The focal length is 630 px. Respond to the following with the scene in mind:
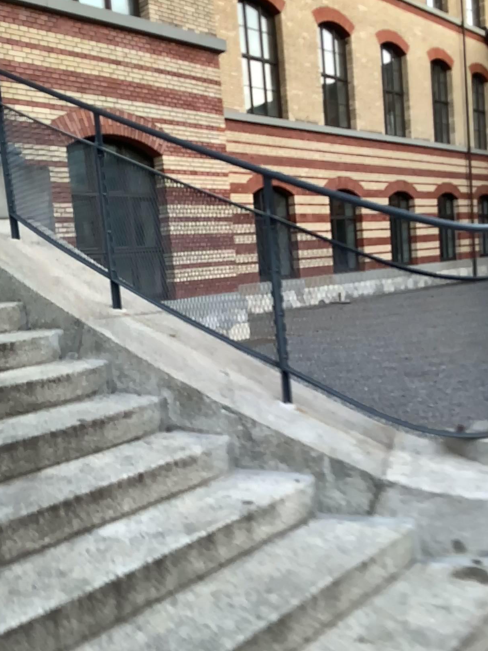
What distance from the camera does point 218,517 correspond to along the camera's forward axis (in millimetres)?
2079

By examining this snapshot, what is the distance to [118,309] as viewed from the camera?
318cm

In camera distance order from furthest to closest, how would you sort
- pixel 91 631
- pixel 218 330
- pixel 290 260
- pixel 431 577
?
pixel 218 330
pixel 290 260
pixel 431 577
pixel 91 631

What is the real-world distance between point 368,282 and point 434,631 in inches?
50.4

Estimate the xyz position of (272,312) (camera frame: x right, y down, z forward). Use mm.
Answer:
(121, -57, 2699)

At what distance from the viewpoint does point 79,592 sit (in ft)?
5.51

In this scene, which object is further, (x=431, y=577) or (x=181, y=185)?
(x=181, y=185)

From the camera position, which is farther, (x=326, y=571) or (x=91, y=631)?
(x=326, y=571)

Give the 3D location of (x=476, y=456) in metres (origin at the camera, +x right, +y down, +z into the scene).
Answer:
(0.95, 0.53, 2.57)

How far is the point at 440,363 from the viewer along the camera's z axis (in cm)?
257

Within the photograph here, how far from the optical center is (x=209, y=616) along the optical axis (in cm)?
177

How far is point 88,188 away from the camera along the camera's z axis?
3272mm

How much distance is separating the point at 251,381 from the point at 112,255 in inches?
39.8

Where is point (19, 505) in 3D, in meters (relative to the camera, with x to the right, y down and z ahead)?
(-0.69, 0.55, 1.96)

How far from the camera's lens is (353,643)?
181cm

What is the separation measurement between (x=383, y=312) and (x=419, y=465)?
615 millimetres

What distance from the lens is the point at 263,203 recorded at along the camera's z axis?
2.67m

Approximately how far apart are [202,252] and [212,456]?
94cm

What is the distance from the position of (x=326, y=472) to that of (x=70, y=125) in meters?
2.29

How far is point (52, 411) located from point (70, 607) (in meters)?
0.99

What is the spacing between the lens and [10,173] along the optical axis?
378cm

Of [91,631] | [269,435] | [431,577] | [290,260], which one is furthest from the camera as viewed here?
[290,260]

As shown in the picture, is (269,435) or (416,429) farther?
(416,429)
